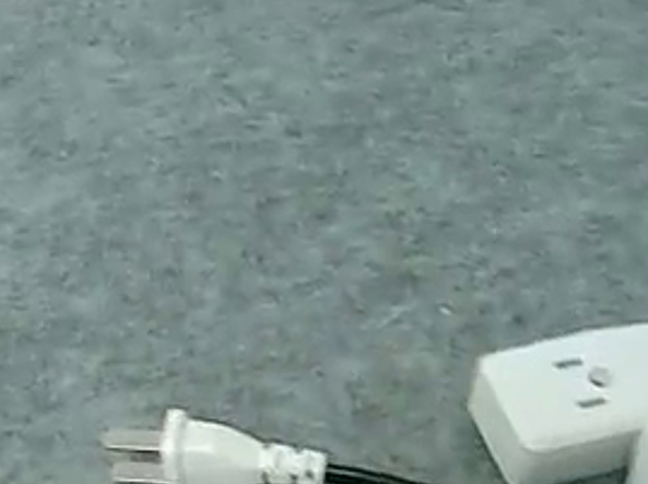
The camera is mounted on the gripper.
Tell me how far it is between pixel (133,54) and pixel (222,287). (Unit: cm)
Around 11.2 centimetres, point to point.
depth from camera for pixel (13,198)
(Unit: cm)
Around 33.2 centimetres.
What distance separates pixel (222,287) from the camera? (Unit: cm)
30.3 centimetres from the camera.
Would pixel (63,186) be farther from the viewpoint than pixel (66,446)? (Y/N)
Y
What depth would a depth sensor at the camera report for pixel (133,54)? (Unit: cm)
Its depth is about 37.6 centimetres.
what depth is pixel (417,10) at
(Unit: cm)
It's about 38.1 centimetres away.
